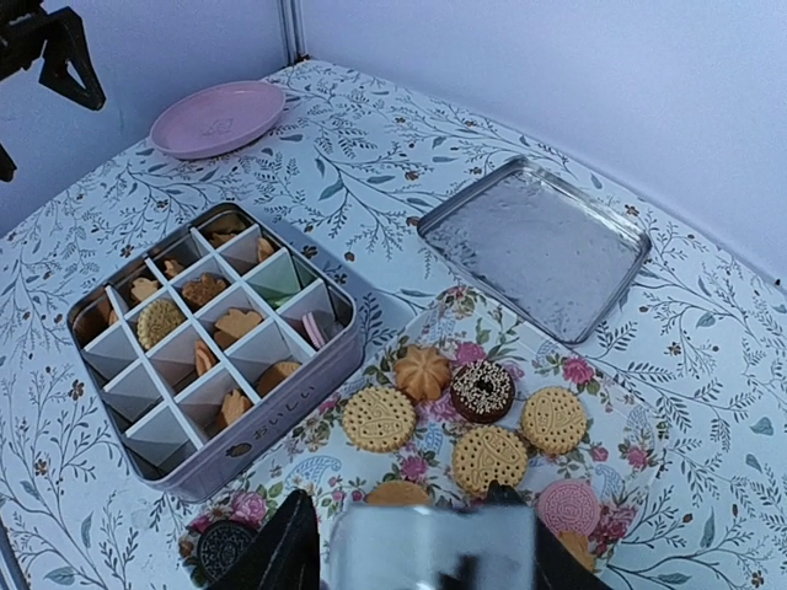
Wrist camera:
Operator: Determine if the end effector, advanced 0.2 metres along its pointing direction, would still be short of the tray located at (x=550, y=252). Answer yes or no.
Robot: Yes
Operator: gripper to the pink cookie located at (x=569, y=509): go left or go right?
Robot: right
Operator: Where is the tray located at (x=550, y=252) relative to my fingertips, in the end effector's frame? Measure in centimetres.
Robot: right by 15, down by 4 and forward by 29
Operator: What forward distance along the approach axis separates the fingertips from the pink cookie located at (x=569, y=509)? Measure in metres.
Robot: 0.08
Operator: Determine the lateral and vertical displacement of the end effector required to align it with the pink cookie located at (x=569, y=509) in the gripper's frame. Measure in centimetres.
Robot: right by 11 and down by 14
